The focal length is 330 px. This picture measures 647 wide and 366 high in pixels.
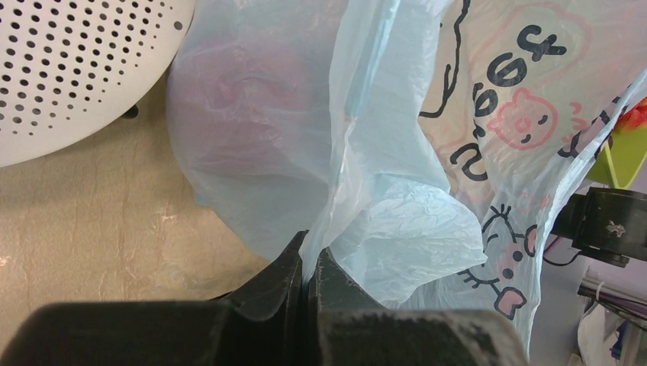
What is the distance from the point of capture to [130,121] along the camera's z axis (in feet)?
0.63

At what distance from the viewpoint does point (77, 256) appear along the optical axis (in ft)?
0.63

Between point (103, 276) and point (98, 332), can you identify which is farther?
point (103, 276)

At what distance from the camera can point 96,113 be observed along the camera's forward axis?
0.425ft

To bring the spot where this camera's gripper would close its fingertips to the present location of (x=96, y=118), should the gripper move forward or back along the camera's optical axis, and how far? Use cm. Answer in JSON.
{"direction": "back", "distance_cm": 1.8}

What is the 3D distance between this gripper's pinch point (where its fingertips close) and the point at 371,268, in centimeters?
3.1

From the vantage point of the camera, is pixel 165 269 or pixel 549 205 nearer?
pixel 549 205

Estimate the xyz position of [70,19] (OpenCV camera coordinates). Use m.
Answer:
(-0.096, -0.062, 0.121)

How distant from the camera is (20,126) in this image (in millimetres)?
118

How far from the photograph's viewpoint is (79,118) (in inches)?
5.00

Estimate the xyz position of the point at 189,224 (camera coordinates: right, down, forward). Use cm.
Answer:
(-9.5, 2.7, 22.4)

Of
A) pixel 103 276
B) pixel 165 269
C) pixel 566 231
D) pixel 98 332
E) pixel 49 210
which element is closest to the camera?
pixel 98 332

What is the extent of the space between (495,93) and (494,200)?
2.76 inches

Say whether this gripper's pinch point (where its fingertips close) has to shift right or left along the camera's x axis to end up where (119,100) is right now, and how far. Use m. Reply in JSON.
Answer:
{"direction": "left", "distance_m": 0.078}

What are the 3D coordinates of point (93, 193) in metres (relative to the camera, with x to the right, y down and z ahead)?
(-0.137, 0.004, 0.190)

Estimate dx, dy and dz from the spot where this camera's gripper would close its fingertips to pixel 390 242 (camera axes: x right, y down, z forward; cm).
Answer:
(3.5, 0.1, -0.5)

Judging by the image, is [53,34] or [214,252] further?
[214,252]

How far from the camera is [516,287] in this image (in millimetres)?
197

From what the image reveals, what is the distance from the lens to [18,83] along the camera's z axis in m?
0.12

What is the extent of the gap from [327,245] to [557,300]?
0.71 metres

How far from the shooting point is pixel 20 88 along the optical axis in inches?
4.57

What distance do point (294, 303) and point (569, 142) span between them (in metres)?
0.19

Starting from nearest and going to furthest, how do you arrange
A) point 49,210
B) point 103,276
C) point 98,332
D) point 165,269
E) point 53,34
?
point 98,332 < point 53,34 < point 49,210 < point 103,276 < point 165,269

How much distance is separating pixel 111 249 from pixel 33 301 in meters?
0.04

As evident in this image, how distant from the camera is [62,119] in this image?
124 mm

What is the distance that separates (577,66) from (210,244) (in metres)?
0.25
